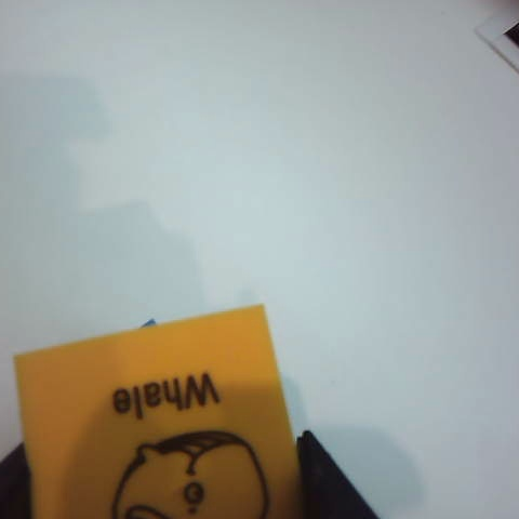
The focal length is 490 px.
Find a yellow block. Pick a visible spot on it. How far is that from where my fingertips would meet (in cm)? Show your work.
Where the fingertips would meet: at (176, 449), depth ≈ 9.6 cm
Yellow block: at (158, 416), depth ≈ 9.4 cm
Forward = object depth - fingertip depth = 9.4 - 9.6 = -0.2 cm
Right of the fingertips ≈ -0.3 cm
Down from the fingertips ≈ -0.7 cm
Straight-line distance = √(forward² + right² + down²) = √((-0.2)² + (-0.3)² + (-0.7)²) = 0.8 cm
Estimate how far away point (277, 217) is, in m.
0.24
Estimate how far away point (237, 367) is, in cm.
9.7
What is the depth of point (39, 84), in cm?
24.6
